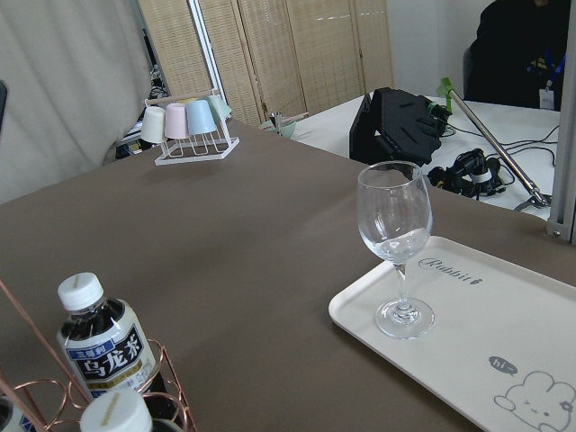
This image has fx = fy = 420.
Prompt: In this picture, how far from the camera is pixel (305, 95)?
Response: 91.2 in from the camera.

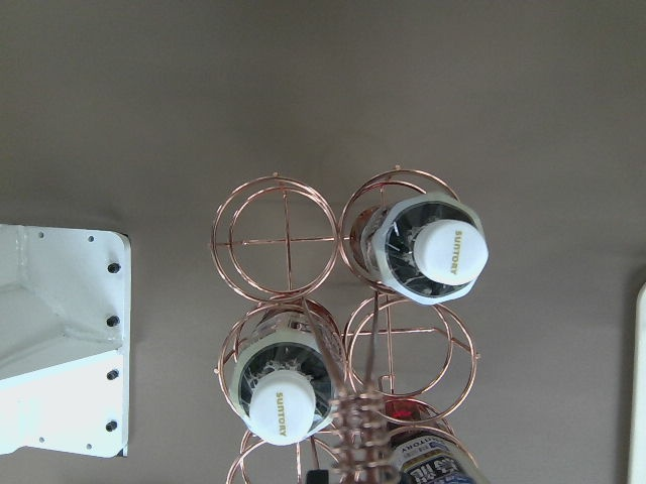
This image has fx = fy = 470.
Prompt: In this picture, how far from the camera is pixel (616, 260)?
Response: 19.0 in from the camera.

